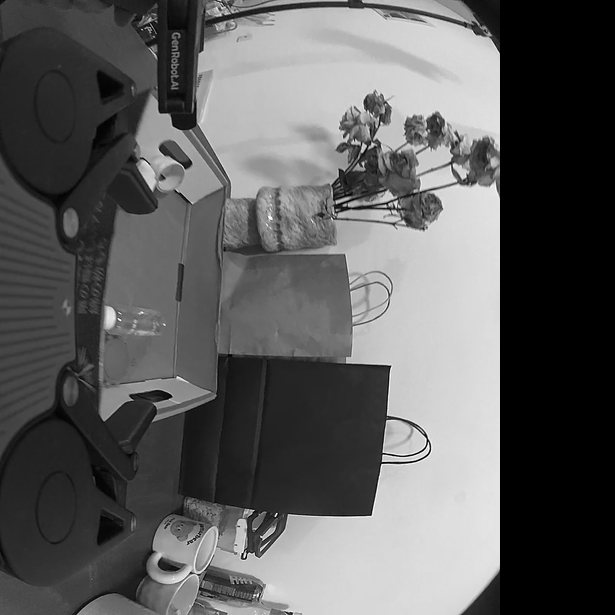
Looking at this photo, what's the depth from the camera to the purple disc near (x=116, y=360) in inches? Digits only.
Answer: 10.9
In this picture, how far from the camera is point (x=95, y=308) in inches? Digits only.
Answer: 7.8
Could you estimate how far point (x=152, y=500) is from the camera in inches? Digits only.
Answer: 13.6
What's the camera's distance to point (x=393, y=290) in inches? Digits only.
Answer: 19.8
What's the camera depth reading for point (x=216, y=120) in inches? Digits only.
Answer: 32.3
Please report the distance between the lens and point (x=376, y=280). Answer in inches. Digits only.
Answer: 20.5
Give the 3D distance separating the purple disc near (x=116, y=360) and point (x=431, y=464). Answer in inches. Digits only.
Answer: 22.8
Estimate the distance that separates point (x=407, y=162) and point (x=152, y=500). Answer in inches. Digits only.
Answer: 25.4
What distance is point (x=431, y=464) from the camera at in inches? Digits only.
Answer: 15.0
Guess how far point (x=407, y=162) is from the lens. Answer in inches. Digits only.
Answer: 13.1
